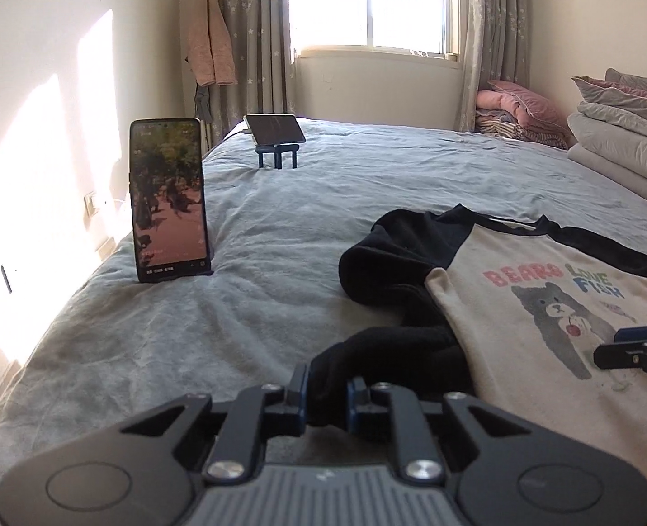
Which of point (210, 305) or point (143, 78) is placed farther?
point (143, 78)

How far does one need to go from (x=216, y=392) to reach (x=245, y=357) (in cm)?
3.3

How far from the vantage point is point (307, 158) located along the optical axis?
778mm

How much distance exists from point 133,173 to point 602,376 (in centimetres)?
44.6

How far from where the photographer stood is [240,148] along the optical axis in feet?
2.885

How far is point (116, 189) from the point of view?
1.329 metres

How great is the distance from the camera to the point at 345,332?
235 millimetres

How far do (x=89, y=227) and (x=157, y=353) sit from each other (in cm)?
124.2

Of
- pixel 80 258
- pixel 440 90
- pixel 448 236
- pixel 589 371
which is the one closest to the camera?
pixel 589 371

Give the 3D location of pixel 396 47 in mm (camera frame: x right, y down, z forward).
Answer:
(566, -1721, 2244)

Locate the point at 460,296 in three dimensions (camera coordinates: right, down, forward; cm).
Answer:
(11.7, 2.8, 27.2)

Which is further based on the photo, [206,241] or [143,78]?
[143,78]

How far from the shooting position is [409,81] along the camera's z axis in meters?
2.249

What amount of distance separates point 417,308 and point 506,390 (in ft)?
0.288

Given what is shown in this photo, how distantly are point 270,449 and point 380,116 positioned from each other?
2.568 metres

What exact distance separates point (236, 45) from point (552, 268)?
7.740ft

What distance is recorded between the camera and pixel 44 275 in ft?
2.670

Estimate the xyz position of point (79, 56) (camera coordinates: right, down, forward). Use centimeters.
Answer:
(-94.1, -83.4, 87.3)

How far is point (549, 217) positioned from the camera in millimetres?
484

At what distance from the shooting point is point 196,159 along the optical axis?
12.57 inches

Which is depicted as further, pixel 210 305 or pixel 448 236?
pixel 448 236

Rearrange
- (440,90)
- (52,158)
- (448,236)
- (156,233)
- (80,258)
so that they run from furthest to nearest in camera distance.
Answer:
(440,90) → (80,258) → (52,158) → (448,236) → (156,233)

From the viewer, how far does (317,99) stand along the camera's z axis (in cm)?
229.2
